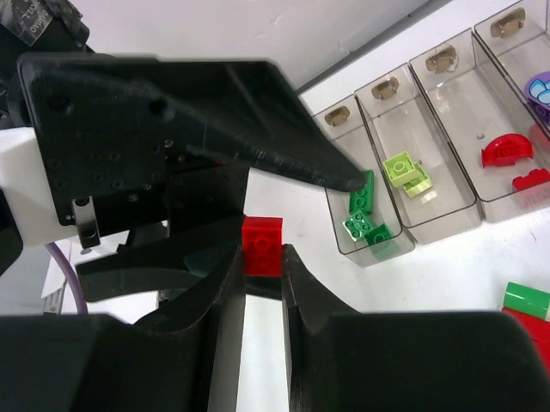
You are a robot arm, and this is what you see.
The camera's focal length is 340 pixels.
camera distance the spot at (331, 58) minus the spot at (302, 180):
56.7 cm
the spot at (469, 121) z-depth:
43.6 cm
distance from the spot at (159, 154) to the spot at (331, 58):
63.0 cm
